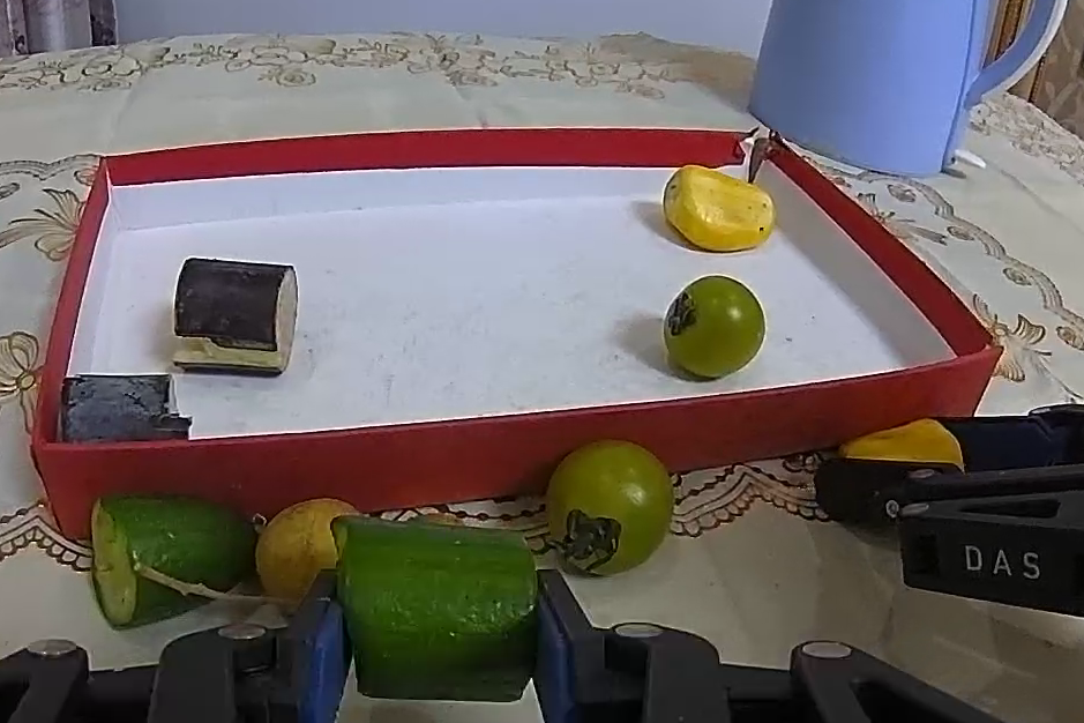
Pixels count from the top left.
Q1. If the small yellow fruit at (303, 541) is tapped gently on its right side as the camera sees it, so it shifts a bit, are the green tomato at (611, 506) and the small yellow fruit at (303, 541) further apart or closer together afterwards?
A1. further apart

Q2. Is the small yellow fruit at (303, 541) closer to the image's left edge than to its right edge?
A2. yes

